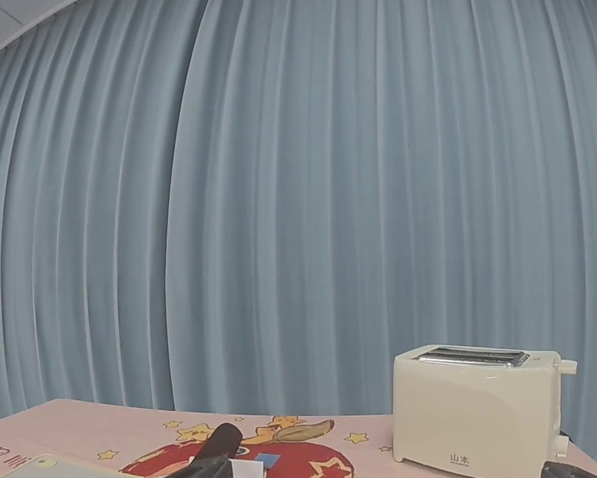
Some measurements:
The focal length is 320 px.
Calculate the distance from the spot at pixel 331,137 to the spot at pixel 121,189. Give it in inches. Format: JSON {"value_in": 35.4}
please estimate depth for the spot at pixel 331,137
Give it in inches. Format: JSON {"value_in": 47.2}
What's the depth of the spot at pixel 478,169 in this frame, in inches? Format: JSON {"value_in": 41.3}
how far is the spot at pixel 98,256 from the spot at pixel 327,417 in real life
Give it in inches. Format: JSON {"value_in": 50.5}
